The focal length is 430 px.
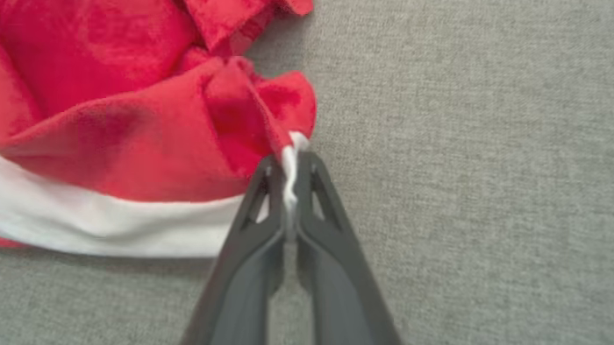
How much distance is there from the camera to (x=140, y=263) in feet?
0.483

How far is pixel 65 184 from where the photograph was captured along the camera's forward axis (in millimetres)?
139

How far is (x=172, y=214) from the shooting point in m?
0.130

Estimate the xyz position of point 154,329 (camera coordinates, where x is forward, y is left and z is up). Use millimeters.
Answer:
(138, 48, -49)

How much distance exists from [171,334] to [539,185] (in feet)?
0.396

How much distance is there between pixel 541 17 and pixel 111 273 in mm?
182

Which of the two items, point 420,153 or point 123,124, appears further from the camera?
point 420,153

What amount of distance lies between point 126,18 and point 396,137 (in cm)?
9.9

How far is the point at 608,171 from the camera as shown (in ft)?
0.442

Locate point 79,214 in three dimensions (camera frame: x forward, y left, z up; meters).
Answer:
(0.138, 0.074, -0.014)

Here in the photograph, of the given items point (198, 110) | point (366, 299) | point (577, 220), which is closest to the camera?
point (366, 299)

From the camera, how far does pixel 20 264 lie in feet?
0.513

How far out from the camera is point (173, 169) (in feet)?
0.389

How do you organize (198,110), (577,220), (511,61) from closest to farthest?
(198,110) < (577,220) < (511,61)

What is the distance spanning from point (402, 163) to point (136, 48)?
0.096 metres

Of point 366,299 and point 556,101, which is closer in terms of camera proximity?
point 366,299

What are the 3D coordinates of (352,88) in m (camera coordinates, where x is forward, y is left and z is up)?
(0.163, -0.017, 0.032)

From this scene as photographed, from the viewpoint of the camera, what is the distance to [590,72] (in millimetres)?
151

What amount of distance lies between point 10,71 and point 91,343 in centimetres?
9.4

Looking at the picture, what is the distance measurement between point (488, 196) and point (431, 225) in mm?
19

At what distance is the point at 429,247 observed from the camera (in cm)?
13.4

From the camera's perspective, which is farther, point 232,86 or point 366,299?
point 232,86

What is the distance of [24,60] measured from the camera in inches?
5.72
